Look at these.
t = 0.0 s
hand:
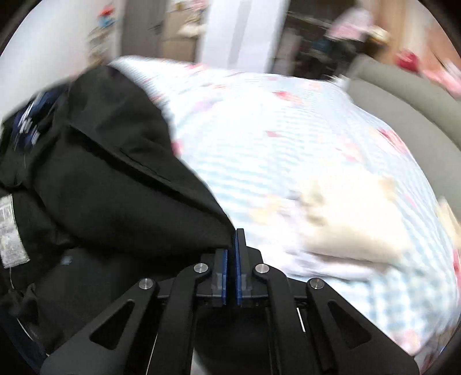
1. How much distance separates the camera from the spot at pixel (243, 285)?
Depth: 6.9 cm.
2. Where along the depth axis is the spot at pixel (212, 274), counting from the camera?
7.6 cm, roughly.
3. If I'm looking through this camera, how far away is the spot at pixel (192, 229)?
It's 9.9 cm away.
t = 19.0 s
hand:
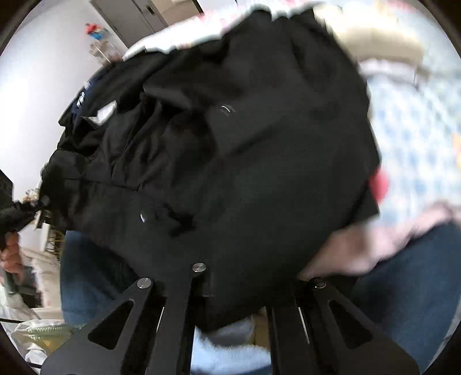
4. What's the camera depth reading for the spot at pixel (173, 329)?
Close to 4.3 cm.
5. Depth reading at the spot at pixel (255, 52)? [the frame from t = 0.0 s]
It's 135.7 cm away.
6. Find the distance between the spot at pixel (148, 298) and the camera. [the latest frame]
The camera is 5.6 cm from the spot at pixel (148, 298).
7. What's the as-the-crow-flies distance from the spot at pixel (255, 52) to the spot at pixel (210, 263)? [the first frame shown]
I get 192.2 cm.
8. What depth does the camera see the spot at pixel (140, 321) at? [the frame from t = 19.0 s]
4.3 cm from the camera.
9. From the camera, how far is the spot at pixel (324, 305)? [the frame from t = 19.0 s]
About 4.8 cm.
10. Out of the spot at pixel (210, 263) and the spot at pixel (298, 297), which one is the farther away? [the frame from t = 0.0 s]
The spot at pixel (210, 263) is further away.
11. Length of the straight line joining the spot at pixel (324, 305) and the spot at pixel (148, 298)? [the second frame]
Looks like 6.8 cm.
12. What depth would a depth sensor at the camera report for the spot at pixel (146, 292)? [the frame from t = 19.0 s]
The spot at pixel (146, 292) sits about 5.9 cm away.
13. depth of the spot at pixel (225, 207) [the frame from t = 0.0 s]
Maybe 22.3 cm.
